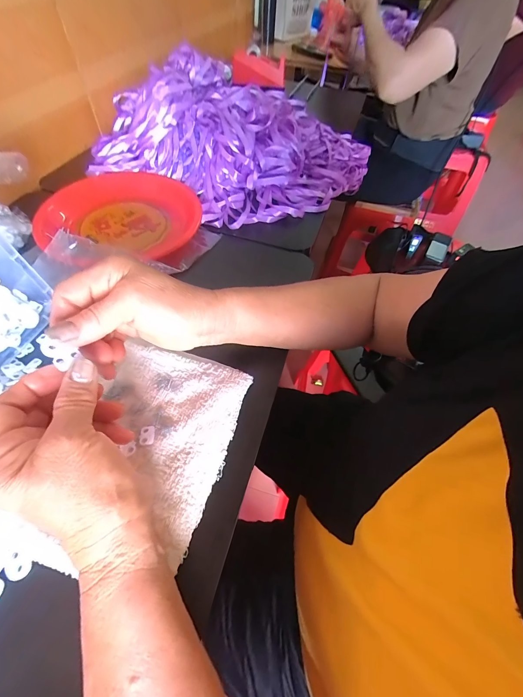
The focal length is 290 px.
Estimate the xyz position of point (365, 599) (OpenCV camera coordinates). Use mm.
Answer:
(68, 165, 191)

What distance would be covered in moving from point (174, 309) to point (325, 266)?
1406mm

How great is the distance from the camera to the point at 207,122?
0.468 metres

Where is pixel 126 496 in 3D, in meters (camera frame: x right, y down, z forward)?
(-0.081, 0.088, 0.173)

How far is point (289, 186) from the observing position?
0.512 metres

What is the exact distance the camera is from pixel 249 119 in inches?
18.38

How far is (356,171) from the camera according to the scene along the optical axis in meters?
0.568

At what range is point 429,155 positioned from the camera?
922 mm

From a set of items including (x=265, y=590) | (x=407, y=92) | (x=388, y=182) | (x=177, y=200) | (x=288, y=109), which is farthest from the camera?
(x=388, y=182)

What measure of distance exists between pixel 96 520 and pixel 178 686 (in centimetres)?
9.5

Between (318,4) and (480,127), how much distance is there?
41.50 inches

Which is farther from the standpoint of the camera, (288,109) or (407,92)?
(407,92)

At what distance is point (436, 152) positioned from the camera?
91.6 centimetres

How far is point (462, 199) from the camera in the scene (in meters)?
1.498

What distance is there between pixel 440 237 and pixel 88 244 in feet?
3.040

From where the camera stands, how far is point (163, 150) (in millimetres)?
488

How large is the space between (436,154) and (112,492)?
120.4cm

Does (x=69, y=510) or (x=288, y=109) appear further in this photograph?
(x=288, y=109)

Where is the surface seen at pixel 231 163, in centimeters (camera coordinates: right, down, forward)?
(-4.9, -29.9, 47.2)

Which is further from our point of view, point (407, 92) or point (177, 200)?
point (407, 92)

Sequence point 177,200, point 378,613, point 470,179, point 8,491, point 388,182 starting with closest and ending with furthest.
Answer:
point 8,491 → point 378,613 → point 177,200 → point 388,182 → point 470,179

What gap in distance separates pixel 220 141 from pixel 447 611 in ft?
1.911

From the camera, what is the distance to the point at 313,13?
1168 mm
